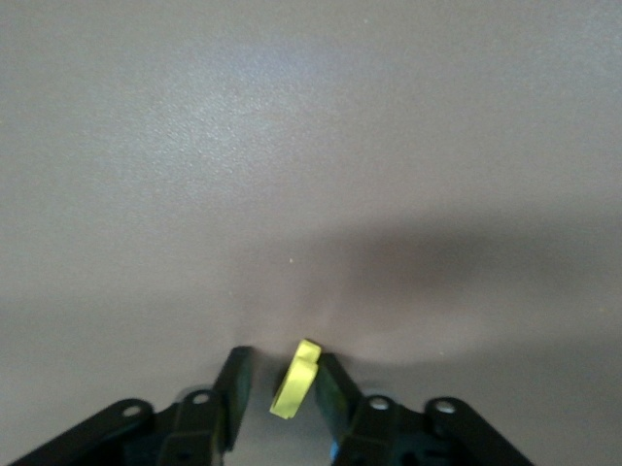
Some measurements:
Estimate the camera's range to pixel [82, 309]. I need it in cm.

16.4

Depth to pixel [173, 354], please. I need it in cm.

16.1

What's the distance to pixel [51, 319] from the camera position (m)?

0.167

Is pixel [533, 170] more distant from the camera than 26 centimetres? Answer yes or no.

No.

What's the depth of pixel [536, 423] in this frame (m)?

0.145

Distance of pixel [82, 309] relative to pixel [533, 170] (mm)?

192

